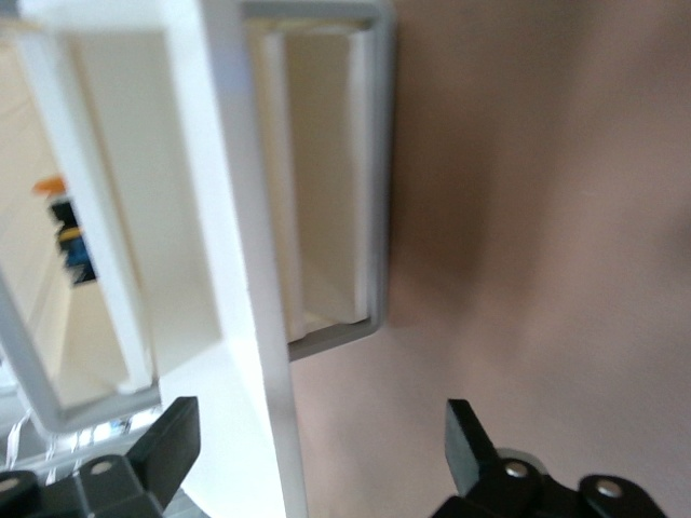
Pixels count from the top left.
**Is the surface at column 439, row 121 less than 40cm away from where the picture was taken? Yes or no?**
yes

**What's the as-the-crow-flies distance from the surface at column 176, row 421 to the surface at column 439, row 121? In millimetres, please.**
234mm

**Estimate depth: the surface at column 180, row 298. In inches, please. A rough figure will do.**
11in

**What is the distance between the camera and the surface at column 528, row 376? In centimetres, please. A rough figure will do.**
25cm

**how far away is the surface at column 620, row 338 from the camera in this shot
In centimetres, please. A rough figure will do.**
19cm

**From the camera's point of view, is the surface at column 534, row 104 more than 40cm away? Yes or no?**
no

